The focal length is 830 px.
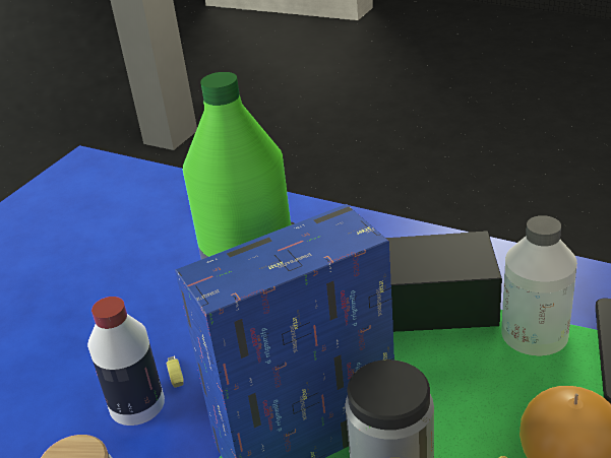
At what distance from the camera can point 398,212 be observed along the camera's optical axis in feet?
7.744

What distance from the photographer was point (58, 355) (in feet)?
2.900

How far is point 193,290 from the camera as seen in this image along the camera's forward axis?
0.616 metres

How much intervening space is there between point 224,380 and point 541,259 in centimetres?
32.0

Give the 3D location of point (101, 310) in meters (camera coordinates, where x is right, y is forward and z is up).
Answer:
(-0.185, 0.740, -0.074)

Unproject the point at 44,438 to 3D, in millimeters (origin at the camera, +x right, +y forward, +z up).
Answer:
(-253, 789, -203)

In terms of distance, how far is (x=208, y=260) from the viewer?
64.6cm

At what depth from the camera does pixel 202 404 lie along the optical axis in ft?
2.652

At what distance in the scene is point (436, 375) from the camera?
2.660 ft

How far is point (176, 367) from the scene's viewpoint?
84.4cm

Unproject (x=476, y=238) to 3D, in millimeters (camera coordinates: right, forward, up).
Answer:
(178, 879, -10)

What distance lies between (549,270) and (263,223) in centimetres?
26.6

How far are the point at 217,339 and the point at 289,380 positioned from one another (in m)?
0.088

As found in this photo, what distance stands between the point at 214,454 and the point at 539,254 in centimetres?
34.9

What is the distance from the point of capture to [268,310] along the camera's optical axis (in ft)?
2.035

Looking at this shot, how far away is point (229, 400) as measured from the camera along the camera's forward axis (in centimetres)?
64.7
